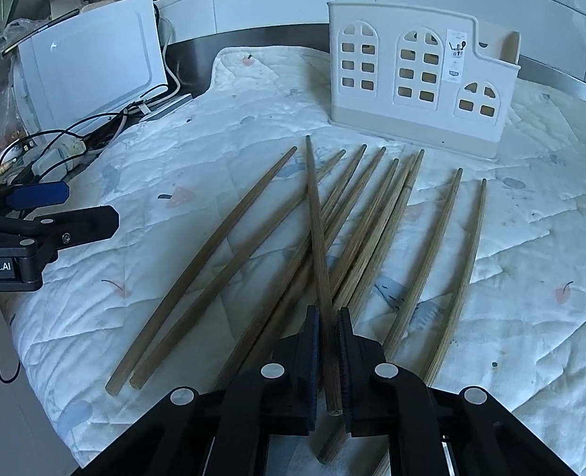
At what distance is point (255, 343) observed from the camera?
0.132m

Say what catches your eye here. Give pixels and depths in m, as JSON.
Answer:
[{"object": "white quilted mat", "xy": [561, 252], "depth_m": 0.144}]

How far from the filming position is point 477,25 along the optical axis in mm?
159

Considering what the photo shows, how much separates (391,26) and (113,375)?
33.2 cm

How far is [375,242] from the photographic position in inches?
6.56

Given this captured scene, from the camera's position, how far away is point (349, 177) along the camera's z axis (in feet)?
0.731

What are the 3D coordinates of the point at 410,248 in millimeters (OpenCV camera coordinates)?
(71, 6, 165)

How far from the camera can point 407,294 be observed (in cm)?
14.1

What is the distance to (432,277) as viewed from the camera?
14.8 centimetres

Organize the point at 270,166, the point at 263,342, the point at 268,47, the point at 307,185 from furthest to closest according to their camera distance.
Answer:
the point at 268,47
the point at 270,166
the point at 307,185
the point at 263,342

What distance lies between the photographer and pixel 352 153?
0.834 ft

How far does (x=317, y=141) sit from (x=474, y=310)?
0.694ft

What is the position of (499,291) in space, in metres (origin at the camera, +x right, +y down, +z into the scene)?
(0.117, 0.031, 0.133)

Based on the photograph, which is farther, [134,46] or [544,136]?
[134,46]

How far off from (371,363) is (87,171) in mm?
399

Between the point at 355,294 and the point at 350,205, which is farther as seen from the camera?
the point at 350,205

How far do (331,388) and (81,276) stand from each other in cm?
19.1

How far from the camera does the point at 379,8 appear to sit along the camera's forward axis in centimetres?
19.3
